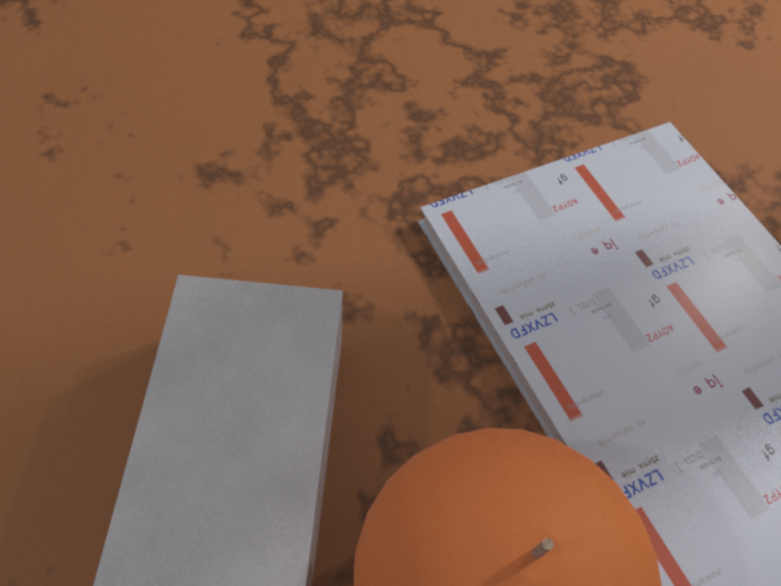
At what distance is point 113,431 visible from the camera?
0.249 metres

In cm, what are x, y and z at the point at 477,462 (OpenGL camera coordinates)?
(2.2, -4.4, -18.0)

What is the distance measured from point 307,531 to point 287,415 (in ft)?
0.117

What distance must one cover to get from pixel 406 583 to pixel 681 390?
145mm

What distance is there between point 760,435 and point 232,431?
18.7cm

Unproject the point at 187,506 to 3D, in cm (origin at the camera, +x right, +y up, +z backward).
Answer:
(-5.8, -6.1, -20.0)

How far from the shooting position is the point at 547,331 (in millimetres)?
270

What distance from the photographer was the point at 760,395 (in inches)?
10.33

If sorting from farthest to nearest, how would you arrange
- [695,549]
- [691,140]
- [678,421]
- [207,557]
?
[691,140], [678,421], [695,549], [207,557]

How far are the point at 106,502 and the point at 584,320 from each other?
0.186m

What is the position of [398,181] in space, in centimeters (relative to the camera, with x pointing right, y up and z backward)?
(0.4, 5.1, -31.8)

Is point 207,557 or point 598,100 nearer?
point 207,557

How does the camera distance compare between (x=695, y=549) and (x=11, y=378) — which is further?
(x=11, y=378)

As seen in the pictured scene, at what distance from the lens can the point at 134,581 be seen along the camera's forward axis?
189 millimetres

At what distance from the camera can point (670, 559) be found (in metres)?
0.229

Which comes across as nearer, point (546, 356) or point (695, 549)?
point (695, 549)

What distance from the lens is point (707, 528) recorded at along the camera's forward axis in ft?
0.771

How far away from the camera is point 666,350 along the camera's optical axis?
0.269m

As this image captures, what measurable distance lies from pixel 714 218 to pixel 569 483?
18.0 cm

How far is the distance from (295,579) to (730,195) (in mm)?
248

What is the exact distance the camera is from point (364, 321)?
0.915ft

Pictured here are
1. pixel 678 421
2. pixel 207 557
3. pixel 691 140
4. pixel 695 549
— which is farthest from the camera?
pixel 691 140

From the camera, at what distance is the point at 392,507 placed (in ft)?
0.596
